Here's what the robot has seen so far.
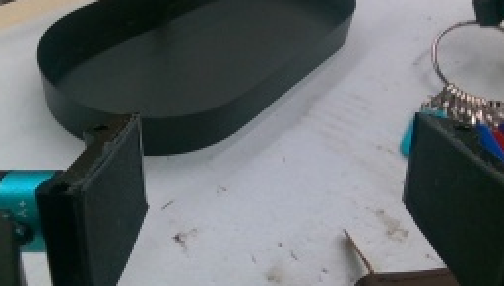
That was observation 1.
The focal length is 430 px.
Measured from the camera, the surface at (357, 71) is 354 millimetres away.
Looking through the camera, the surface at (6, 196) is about 78 millimetres away.
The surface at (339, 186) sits 257 millimetres from the camera.
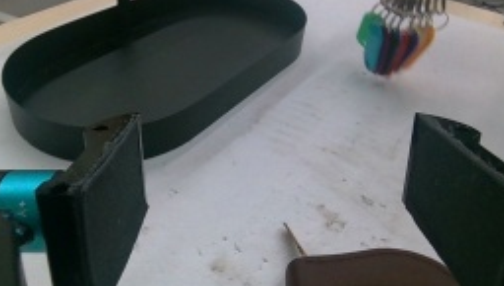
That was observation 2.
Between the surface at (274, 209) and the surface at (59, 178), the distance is 193 millimetres.
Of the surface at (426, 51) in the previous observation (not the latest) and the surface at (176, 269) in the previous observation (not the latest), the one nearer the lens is the surface at (176, 269) in the previous observation (not the latest).
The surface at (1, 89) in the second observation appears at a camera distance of 324 millimetres.
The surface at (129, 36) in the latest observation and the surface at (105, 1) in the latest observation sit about 139 millimetres from each other.
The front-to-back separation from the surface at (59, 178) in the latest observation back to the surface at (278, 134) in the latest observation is 240 millimetres.
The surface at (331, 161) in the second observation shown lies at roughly 301 millimetres from the camera.
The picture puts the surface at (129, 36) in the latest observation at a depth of 401 millimetres.
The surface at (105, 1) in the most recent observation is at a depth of 505 millimetres.
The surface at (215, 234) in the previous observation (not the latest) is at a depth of 222 millimetres.
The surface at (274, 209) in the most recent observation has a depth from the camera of 260 millimetres.
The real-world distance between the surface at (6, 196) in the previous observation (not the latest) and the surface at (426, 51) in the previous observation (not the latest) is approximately 387 millimetres.
